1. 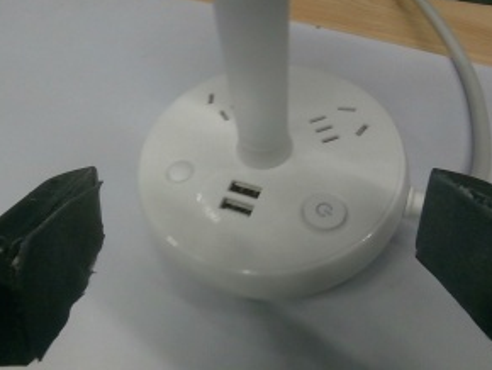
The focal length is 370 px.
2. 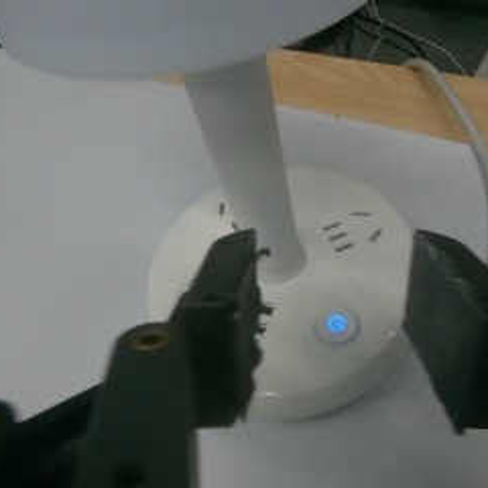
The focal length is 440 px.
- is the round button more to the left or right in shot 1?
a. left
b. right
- b
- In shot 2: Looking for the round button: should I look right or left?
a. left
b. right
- b
